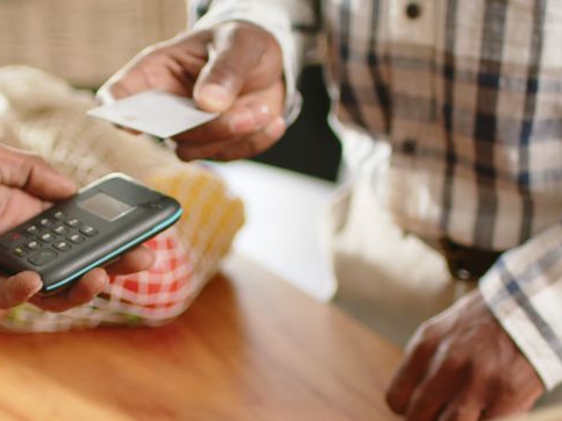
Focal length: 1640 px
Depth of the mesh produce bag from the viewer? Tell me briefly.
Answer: The depth at the mesh produce bag is 120.5cm.
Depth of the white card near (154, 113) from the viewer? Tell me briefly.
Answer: The depth at the white card near (154, 113) is 111.2cm.
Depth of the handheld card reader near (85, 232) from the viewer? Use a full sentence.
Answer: The depth at the handheld card reader near (85, 232) is 104.7cm.
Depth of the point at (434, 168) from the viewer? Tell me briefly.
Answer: The depth at the point at (434, 168) is 121.7cm.
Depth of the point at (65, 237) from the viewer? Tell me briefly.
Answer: The depth at the point at (65, 237) is 104.7cm.
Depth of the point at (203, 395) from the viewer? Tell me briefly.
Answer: The depth at the point at (203, 395) is 109.7cm.
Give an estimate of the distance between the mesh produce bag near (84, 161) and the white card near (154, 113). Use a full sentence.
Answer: The Euclidean distance from the mesh produce bag near (84, 161) to the white card near (154, 113) measures 10.8cm.
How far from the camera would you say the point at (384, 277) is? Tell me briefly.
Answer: The point at (384, 277) is at a depth of 131.8cm.
